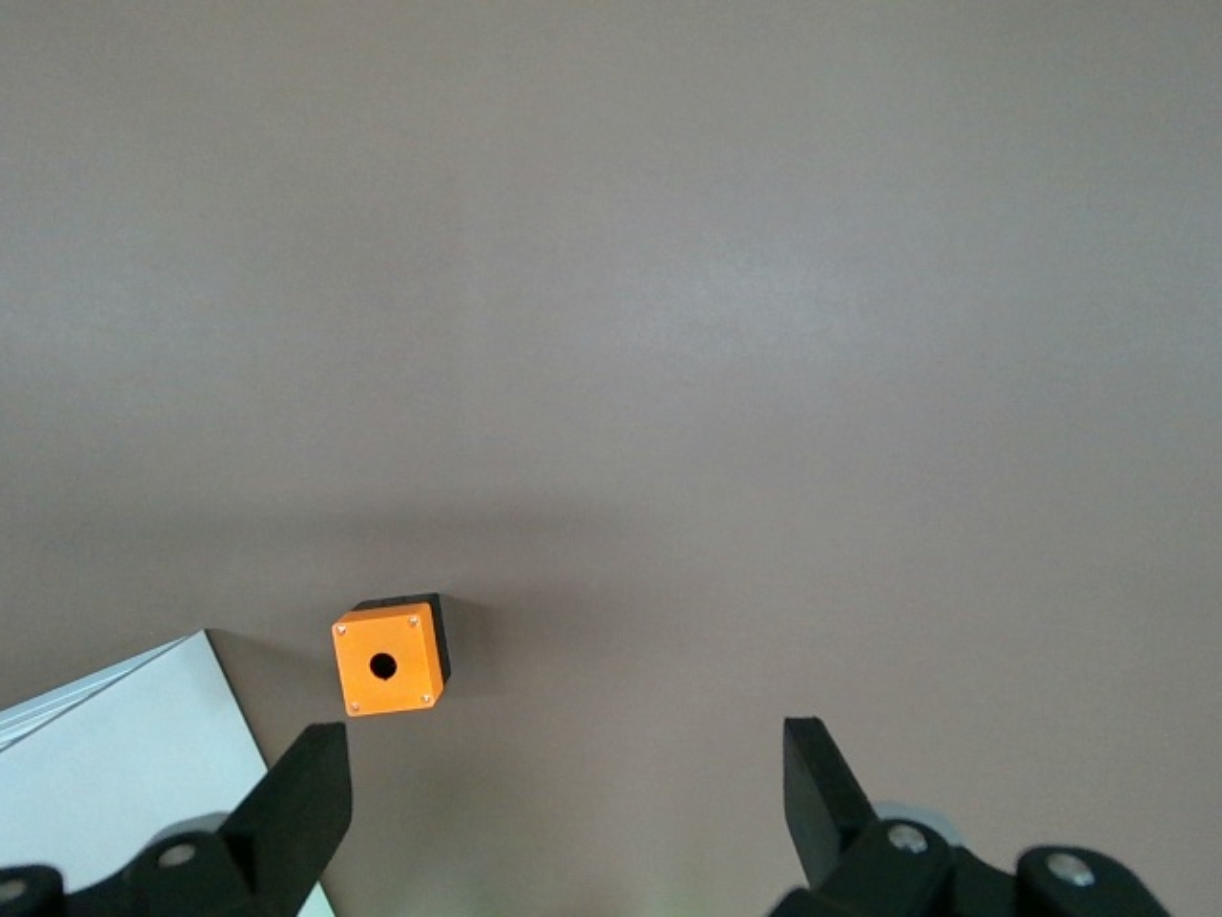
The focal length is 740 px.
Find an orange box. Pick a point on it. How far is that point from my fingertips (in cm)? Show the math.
Where the fingertips would meet: pixel (566, 730), depth ≈ 16.4 cm
Orange box: pixel (392, 658), depth ≈ 58.7 cm
Forward = object depth - fingertip depth = 58.7 - 16.4 = 42.3 cm
Right of the fingertips ≈ -16.7 cm
Down from the fingertips ≈ 9.7 cm
Straight-line distance = √(forward² + right² + down²) = √(42.3² + (-16.7)² + 9.7²) = 46.5 cm
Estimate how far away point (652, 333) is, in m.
0.617
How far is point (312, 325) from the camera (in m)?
0.620
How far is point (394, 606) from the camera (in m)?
0.616
